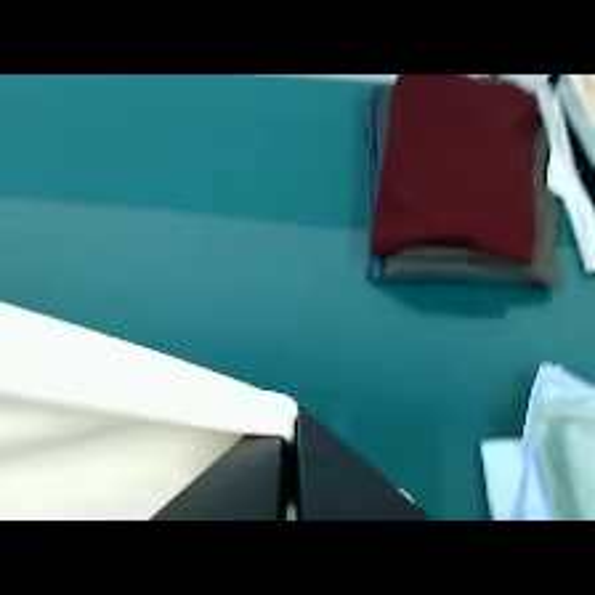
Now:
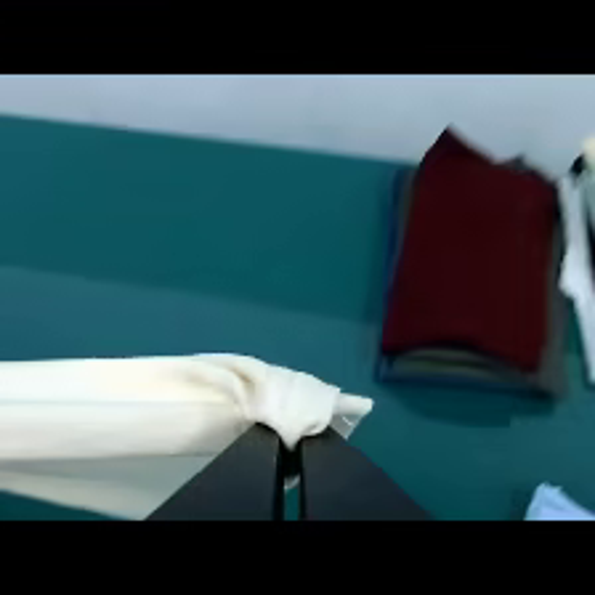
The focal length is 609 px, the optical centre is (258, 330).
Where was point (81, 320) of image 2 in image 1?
[49, 239]
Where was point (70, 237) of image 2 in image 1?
[27, 154]
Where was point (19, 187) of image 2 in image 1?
out of view
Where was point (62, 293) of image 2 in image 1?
[26, 214]
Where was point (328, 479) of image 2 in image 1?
on the gripper
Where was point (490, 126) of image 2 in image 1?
out of view
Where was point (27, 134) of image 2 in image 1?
out of view
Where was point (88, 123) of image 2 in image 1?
out of view
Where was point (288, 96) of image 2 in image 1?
out of view
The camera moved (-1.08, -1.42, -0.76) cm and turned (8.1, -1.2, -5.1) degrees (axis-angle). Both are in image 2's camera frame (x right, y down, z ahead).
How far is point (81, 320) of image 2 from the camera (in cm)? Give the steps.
Same point in image 1: (49, 239)
Lens distortion: small
With the camera's turn undone = (49, 239) rotated by (-8.1, 1.2, 5.1) degrees = (71, 309)
Parallax in y = 309 - 320 = -11 px
Pixels from centre = 309 - 330 = -21 px
Depth = (focal length * move down - pixels from centre * move ahead) / parallax = (609 * (-1.42) - (-21) * (-0.76)) / (-11) = (-864.78 - 15.96) / (-11) = -880.74 / (-11) = 80.1 cm
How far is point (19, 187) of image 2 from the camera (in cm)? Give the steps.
Same point in image 1: out of view, so can't triangulate
Depth by eye ≈ 97.5 cm
